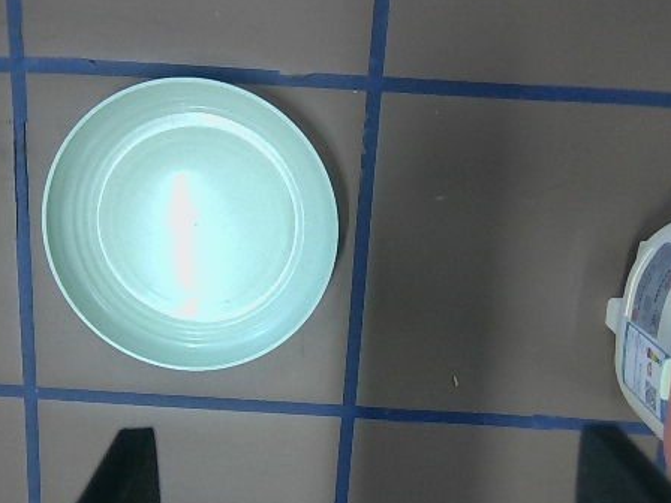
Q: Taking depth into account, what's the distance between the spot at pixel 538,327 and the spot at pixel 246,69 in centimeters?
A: Around 27.3 cm
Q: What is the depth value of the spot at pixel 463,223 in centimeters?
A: Around 49.0 cm
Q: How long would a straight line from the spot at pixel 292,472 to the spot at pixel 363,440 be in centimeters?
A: Around 5.8 cm
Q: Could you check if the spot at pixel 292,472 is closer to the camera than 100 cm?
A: Yes
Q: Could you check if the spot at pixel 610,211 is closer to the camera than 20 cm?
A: No
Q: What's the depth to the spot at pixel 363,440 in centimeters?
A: Around 51.1 cm
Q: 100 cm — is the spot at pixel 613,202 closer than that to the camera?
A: Yes
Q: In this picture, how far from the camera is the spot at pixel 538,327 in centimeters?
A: Around 50.1 cm
